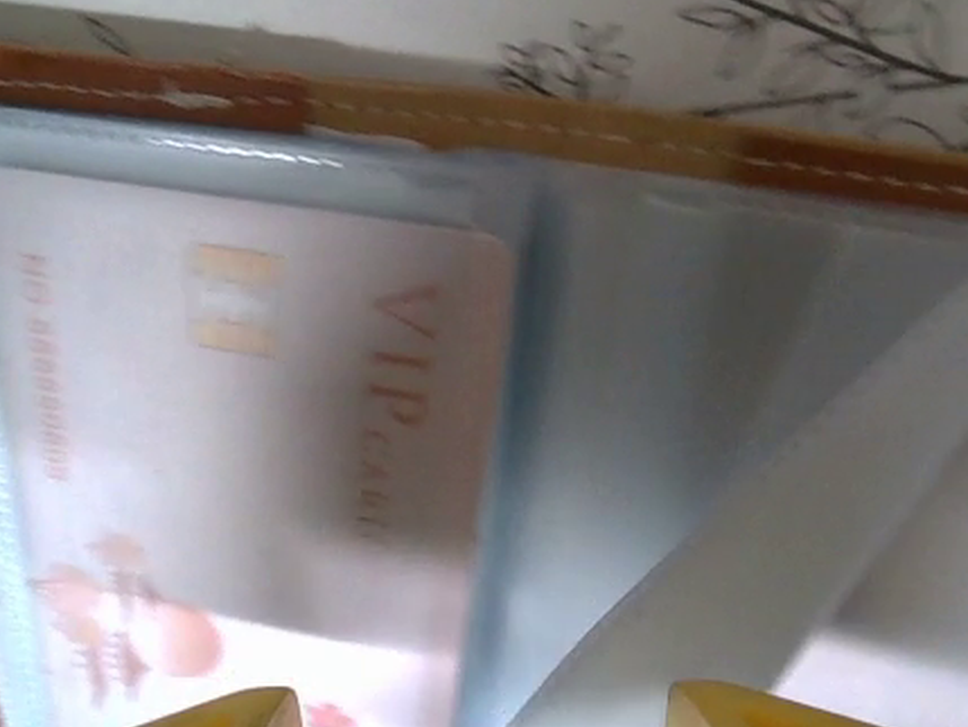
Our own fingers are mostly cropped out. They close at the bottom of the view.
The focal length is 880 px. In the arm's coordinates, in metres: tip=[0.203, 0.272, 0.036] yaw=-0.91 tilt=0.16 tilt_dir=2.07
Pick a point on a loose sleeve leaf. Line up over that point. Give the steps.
Loose sleeve leaf: pixel (763, 592)
Where the gripper would land: (505, 623)
Error right in the picture: about 0.030 m
Error up in the picture: about 0.007 m
Picture right, in the arm's axes = (cos(yaw), sin(yaw)) = (cos(-0.91), sin(-0.91)) = (0.614, -0.790)
Picture up, in the arm's axes = (-sin(yaw), cos(yaw)) = (0.790, 0.614)
Move = error right * picture right + error up * picture up = 0.030 * (0.614, -0.790) + 0.007 * (0.790, 0.614) = (0.024, -0.019) m
New position = tip + move = (0.203, 0.272) + (0.024, -0.019) = (0.227, 0.253) m
Length of the move = sqrt(0.024^2 + (-0.019)^2) = 0.031 m
Lined up before moving (within 0.02 m)? 0.031 >= 0.02, so no
